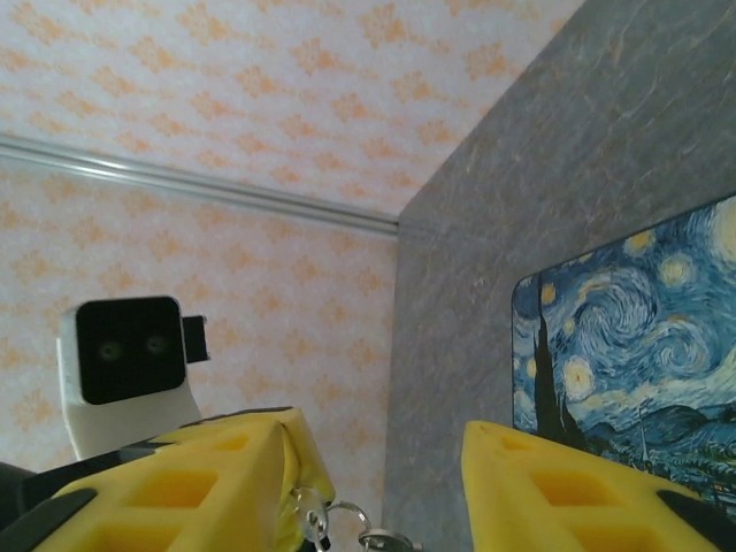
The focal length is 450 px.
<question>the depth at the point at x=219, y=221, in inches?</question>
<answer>I'd estimate 32.0 in.</answer>
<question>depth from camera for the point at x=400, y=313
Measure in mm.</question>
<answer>I'd say 752 mm.</answer>
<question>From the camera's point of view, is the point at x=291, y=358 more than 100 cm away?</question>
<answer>no</answer>
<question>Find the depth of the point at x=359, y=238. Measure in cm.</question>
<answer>It's 88.7 cm away.</answer>
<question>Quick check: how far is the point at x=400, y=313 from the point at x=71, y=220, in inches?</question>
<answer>Straight line: 22.4 in.</answer>
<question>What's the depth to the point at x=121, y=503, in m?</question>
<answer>That's 0.062 m.</answer>
